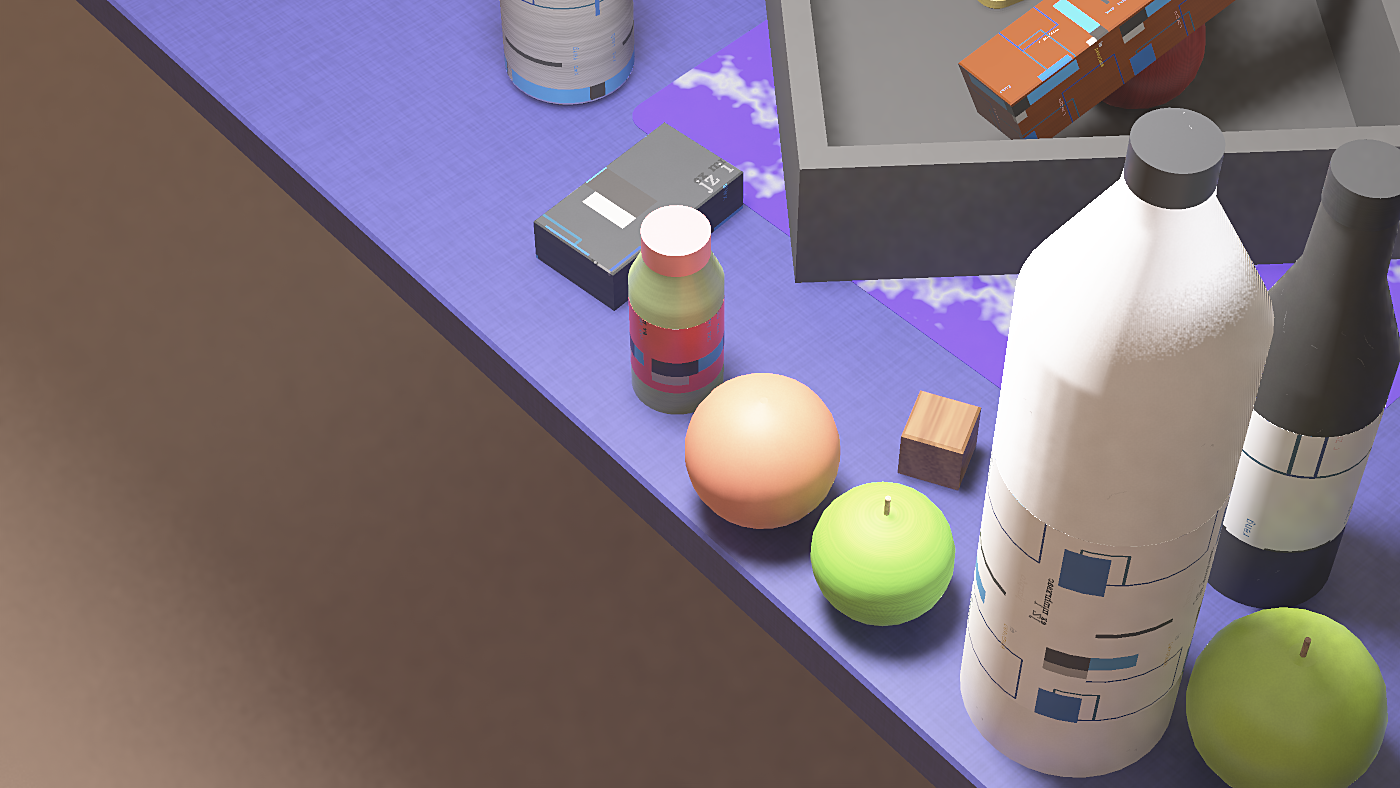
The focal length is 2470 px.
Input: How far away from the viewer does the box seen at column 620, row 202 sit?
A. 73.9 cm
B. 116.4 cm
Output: B
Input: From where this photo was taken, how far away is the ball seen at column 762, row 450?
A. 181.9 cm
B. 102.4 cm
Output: B
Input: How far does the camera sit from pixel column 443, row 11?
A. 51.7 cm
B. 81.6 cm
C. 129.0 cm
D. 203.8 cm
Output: C
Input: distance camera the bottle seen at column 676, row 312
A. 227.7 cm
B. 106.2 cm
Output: B
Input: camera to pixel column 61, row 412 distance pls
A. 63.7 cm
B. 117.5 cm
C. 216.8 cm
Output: C
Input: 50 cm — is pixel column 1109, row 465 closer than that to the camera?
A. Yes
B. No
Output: B
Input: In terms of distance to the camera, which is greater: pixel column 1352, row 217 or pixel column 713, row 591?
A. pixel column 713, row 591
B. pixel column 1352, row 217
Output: A
